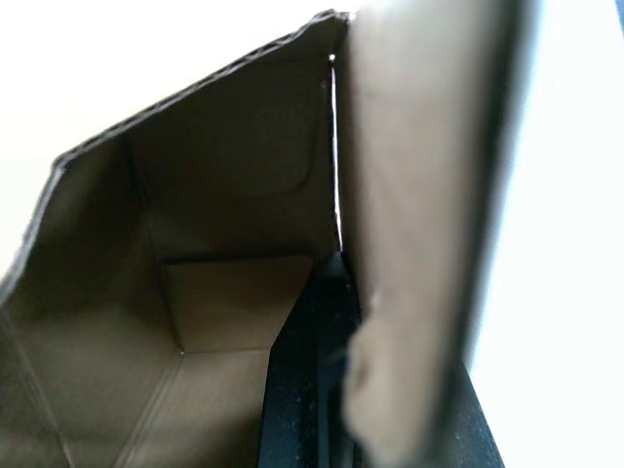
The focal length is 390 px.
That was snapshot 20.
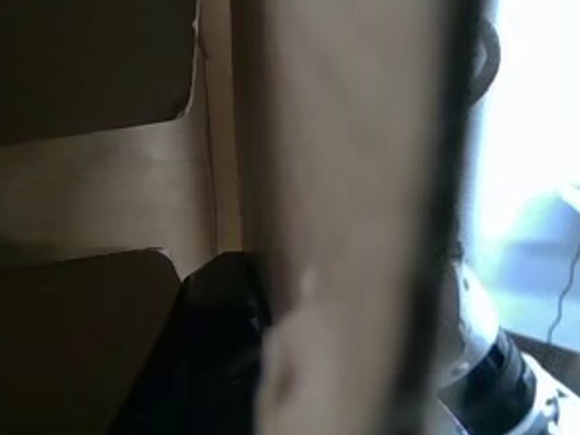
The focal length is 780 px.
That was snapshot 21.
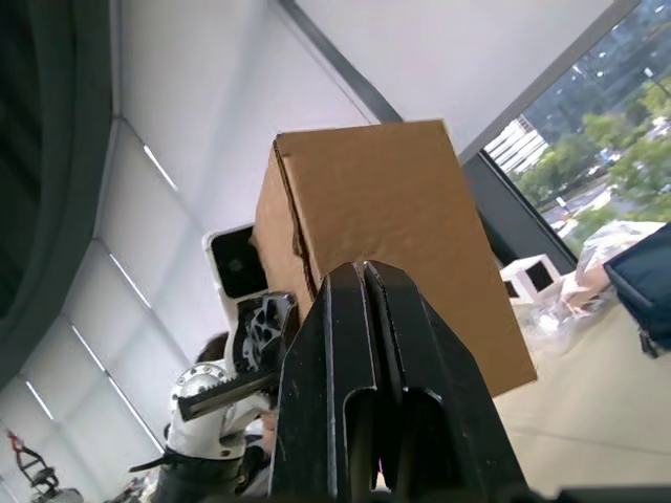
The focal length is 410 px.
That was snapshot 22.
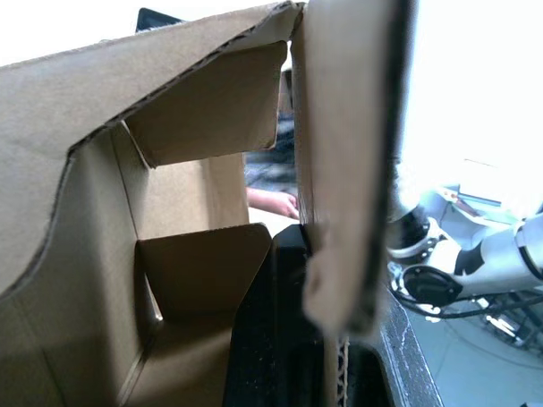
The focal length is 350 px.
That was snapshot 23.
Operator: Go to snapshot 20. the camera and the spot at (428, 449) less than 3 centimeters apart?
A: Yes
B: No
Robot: B
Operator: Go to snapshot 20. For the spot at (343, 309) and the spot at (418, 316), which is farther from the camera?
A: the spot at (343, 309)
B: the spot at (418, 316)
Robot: B
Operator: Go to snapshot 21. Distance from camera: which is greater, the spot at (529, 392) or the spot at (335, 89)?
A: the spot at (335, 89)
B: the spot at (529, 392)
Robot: B
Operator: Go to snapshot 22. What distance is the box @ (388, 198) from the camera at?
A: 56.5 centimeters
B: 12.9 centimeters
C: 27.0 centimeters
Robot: B
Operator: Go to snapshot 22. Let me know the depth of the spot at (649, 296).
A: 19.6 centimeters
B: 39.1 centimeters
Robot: B
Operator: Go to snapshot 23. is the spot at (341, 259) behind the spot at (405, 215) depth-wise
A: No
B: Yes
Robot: A
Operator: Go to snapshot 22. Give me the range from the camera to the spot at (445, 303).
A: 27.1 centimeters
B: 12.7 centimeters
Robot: B
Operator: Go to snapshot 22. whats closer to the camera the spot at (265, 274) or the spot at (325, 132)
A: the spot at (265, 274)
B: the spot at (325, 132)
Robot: B
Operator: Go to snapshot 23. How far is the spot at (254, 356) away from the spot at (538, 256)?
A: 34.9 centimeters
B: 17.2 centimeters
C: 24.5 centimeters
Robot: A
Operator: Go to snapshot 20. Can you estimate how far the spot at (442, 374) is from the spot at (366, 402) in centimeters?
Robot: 1.7 centimeters.
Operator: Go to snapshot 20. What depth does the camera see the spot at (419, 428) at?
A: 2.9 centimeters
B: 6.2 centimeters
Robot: B
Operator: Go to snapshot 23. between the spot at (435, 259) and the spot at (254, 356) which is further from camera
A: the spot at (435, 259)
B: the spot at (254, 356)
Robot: A
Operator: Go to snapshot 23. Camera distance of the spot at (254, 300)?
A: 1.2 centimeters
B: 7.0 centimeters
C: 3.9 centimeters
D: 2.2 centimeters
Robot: B
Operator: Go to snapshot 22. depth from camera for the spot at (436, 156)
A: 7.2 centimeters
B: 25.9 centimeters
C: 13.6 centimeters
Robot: C
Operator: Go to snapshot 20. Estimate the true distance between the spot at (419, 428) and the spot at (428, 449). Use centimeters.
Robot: 1.0 centimeters.
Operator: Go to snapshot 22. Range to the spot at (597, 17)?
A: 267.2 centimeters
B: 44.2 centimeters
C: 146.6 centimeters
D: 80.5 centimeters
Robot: D
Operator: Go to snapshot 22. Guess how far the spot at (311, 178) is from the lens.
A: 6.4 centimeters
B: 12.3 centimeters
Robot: B
